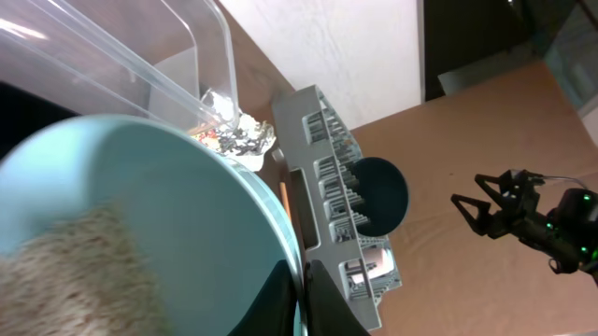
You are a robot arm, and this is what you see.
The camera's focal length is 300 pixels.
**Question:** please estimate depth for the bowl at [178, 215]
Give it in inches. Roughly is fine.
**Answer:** 5 in

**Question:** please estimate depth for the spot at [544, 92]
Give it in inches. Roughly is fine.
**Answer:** 40 in

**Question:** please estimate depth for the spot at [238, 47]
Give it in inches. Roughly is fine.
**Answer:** 23 in

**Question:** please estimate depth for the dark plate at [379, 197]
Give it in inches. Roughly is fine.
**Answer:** 30 in

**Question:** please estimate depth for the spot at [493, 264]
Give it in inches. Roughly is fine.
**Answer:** 37 in

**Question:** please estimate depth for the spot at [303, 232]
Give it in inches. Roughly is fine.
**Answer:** 22 in

